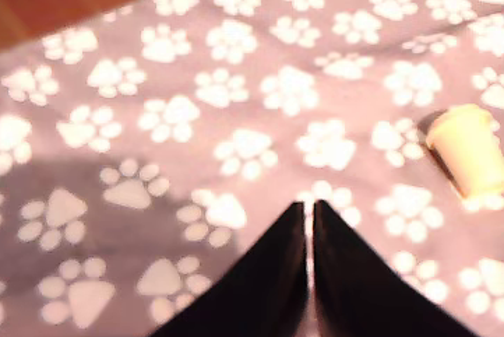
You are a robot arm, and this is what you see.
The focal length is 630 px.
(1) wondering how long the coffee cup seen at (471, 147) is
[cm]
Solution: 4.9
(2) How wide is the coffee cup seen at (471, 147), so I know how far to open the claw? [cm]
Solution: 3.4
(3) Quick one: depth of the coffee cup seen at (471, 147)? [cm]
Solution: 32.2
